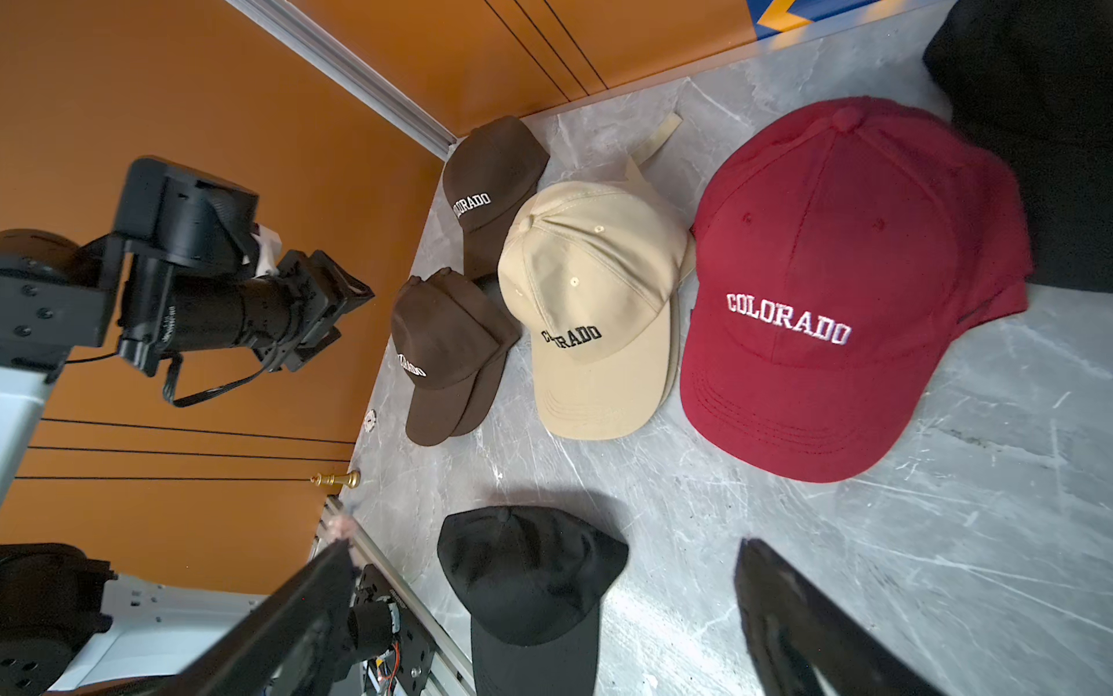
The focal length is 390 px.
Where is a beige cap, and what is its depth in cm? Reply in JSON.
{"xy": [597, 259], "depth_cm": 36.0}
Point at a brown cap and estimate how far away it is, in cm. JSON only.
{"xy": [454, 334], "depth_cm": 48.9}
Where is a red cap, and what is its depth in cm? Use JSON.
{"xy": [859, 230], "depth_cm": 22.5}
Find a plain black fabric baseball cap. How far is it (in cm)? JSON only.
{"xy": [531, 566], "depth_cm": 35.9}
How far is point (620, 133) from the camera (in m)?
0.518
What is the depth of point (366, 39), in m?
0.634
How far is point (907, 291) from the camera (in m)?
0.230
